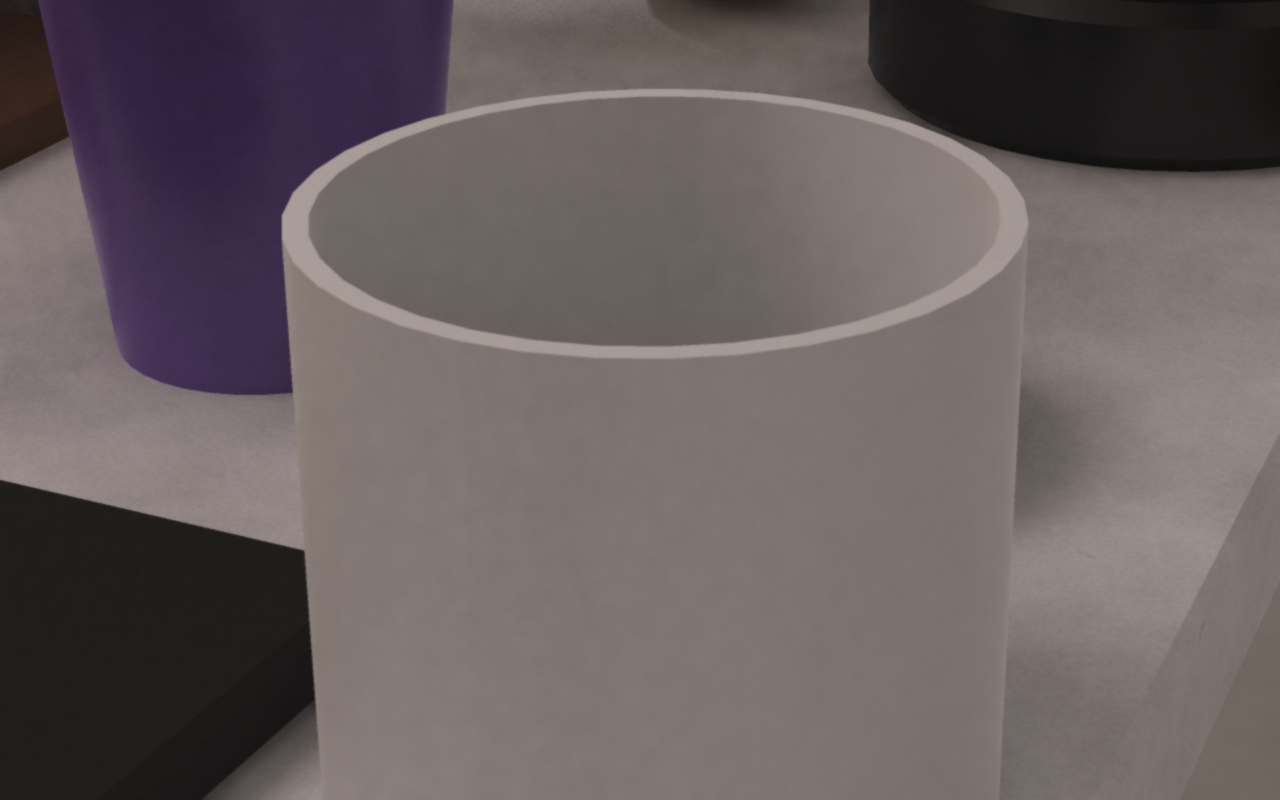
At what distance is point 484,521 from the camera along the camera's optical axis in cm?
28.6

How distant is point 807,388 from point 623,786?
5.0cm

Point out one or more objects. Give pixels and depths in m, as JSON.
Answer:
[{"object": "mug", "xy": [652, 485], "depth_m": 0.279}]

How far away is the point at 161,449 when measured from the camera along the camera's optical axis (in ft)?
1.441

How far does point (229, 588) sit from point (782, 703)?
0.107 m

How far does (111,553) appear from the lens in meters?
0.382

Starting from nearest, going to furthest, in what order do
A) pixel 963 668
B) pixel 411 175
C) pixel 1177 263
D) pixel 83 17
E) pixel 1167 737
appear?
1. pixel 963 668
2. pixel 411 175
3. pixel 1167 737
4. pixel 83 17
5. pixel 1177 263

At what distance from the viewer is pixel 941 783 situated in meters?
0.312

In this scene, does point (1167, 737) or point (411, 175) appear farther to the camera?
point (1167, 737)

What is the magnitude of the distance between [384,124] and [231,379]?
5.1 cm

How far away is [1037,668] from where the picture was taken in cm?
37.3

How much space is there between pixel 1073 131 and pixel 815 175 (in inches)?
8.41

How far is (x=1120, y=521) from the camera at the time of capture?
0.412 m

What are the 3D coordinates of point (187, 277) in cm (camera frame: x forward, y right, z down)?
(44.8, -7.4, -2.0)

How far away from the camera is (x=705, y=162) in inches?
13.80

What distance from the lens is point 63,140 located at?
0.575 meters

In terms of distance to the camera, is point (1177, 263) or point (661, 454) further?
point (1177, 263)

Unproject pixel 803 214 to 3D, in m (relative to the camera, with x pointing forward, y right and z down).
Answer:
(0.349, 0.021, -0.024)
